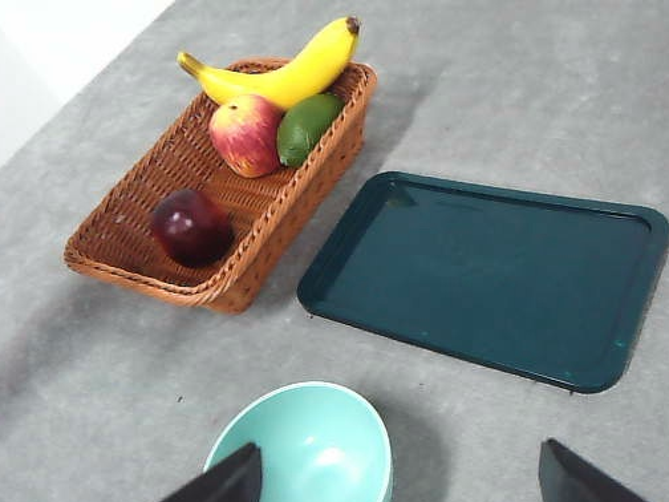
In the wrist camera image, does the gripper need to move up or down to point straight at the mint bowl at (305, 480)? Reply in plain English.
Down, in the image.
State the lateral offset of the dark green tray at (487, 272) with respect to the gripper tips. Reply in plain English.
I'd say 6.9 cm to the right.
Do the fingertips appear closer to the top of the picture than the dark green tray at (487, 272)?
No.
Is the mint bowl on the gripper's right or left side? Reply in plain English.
For the mint bowl, it's left.
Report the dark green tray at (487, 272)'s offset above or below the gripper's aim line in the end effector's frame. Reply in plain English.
Shift 6.4 cm down.
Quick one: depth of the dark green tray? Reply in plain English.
Estimated at 46.4 cm.
